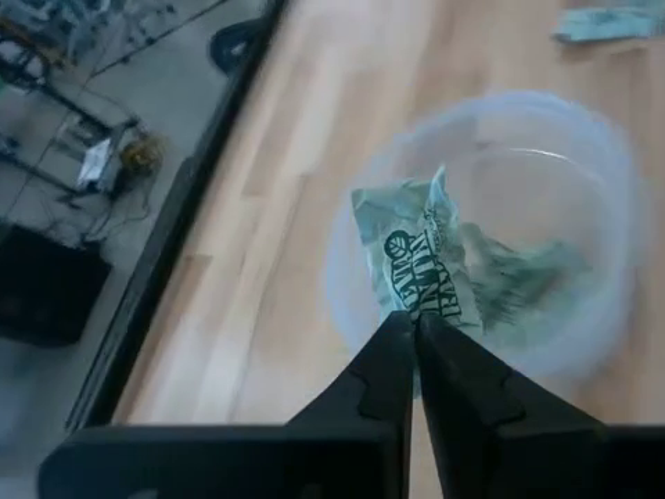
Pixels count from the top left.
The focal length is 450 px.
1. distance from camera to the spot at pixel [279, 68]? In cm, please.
Approximately 46.5 cm.
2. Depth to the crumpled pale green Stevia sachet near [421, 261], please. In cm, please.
About 10.9 cm from the camera.
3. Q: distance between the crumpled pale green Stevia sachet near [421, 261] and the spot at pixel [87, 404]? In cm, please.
Roughly 35.4 cm.
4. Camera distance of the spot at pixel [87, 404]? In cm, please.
It's about 36.6 cm away.
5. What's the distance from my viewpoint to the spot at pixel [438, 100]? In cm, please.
The depth is 30.0 cm.
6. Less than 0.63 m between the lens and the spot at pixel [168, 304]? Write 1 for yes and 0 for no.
1
